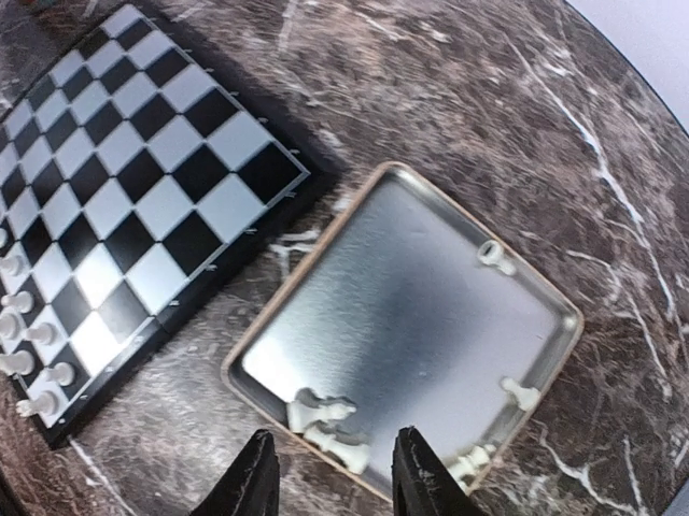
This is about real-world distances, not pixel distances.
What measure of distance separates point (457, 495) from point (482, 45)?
30.6 centimetres

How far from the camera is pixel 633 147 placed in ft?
0.772

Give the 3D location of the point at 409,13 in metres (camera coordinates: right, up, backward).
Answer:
(0.062, 0.203, -0.255)

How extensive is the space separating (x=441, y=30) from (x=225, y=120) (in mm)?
187

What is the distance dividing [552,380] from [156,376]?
0.252 metres

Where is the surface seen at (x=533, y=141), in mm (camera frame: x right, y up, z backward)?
(146, 86, -236)

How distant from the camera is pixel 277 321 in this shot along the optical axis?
21.6 centimetres

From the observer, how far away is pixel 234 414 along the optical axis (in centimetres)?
20.9

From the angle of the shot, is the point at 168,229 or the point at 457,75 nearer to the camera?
the point at 168,229

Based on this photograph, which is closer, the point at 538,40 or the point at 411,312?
the point at 411,312

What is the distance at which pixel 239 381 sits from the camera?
21.1 cm

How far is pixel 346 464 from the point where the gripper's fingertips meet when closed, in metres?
0.122

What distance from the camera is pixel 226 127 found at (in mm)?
221

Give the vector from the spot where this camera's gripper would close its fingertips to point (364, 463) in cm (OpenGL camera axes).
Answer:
(1.7, -6.5, -9.4)

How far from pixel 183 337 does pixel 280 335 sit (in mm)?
63

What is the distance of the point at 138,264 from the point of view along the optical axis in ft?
0.680

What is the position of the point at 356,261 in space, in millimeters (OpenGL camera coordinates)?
(13, -2, -222)

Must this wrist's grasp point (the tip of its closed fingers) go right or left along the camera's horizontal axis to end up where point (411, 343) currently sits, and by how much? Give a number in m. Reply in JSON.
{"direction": "right", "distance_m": 0.046}

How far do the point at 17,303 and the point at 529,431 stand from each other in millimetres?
364

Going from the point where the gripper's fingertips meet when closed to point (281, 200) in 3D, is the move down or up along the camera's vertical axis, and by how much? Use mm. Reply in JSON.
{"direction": "up", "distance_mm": 86}

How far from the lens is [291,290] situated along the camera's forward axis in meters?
0.218

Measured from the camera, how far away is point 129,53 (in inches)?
9.26

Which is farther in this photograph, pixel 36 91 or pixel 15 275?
pixel 36 91

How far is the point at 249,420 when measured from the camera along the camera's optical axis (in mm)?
208

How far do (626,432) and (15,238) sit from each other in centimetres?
49.3
